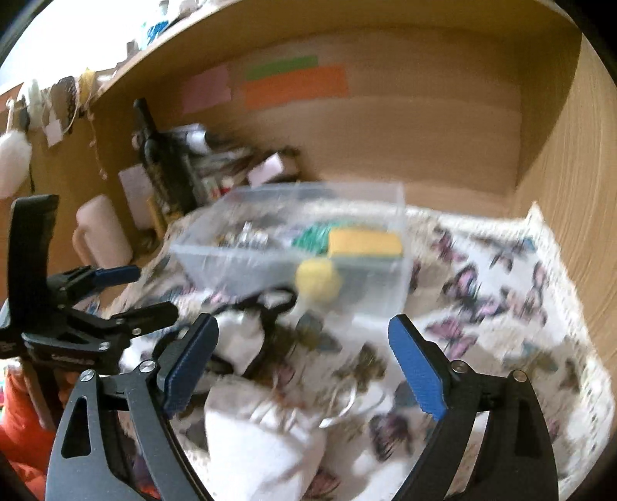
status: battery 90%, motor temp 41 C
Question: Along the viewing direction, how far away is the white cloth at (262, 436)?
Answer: Somewhere near 10.0 cm.

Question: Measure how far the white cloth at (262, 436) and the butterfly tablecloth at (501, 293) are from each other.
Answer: Best guess: 26.0 cm.

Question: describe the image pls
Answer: Black gripper fingers with blue pads reach over a butterfly-print cloth holding a clear plastic bin, a white pouch and other odds and ends, with a wooden panel behind.

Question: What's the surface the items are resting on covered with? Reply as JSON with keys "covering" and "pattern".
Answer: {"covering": "cloth with a lacy edge", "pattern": "butterflies"}

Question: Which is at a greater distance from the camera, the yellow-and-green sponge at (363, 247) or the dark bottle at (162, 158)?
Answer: The dark bottle is further.

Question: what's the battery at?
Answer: The battery is at 90%.

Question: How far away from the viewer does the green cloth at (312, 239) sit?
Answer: 28.2 cm.

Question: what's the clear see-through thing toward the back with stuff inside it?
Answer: It's a clear plastic container.

